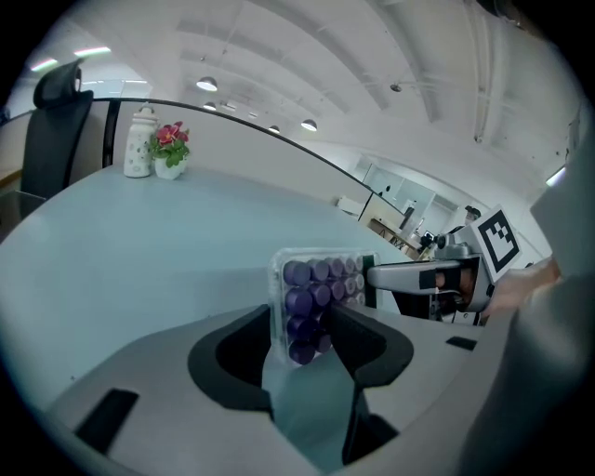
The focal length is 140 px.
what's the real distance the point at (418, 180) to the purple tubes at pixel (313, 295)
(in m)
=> 5.39
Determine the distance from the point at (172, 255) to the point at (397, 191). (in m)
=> 5.62
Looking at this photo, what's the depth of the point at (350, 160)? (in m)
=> 3.81
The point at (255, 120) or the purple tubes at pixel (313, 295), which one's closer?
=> purple tubes at pixel (313, 295)
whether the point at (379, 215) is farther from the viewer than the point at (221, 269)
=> yes
